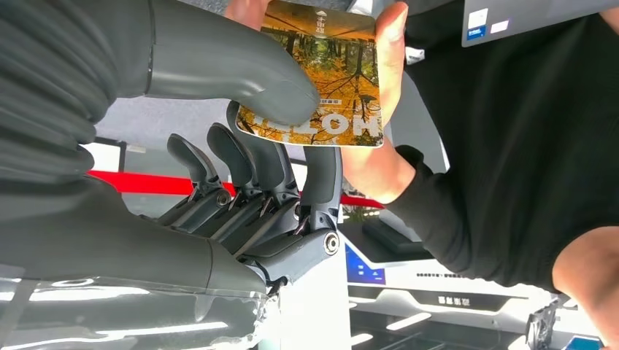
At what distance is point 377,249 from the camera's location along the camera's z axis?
904 millimetres

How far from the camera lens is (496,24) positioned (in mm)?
329

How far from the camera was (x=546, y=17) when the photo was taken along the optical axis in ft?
1.073

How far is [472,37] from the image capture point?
343 mm

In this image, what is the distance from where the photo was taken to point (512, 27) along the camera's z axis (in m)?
0.336
